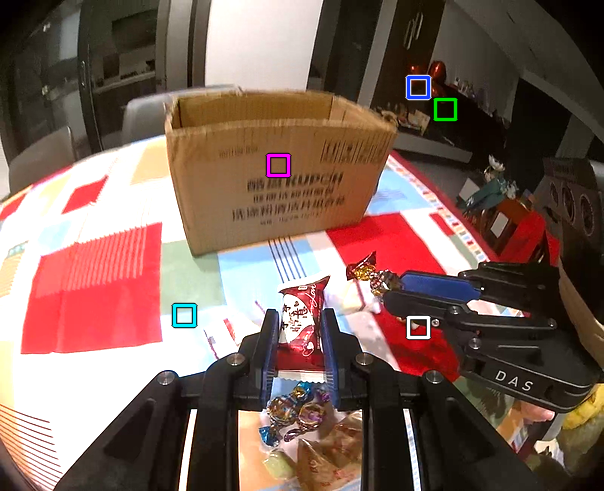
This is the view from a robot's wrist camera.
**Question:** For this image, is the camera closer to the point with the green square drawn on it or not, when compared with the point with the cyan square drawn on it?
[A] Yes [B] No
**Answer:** B

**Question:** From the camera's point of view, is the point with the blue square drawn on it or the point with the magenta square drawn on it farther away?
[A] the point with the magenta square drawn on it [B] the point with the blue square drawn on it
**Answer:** B

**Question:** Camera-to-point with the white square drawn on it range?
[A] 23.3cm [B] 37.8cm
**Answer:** A

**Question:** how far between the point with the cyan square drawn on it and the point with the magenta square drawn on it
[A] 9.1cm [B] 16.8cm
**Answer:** B

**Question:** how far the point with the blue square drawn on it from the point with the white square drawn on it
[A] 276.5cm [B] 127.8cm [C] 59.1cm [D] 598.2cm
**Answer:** A

